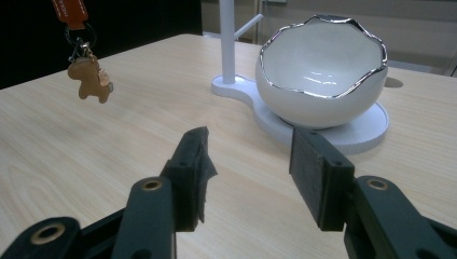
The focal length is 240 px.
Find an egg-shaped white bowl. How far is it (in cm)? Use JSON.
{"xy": [321, 67], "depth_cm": 29.2}
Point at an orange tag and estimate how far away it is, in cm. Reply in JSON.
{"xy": [69, 15], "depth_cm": 22.2}
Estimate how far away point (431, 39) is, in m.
1.269
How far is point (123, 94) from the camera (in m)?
0.378
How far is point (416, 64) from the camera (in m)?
1.362
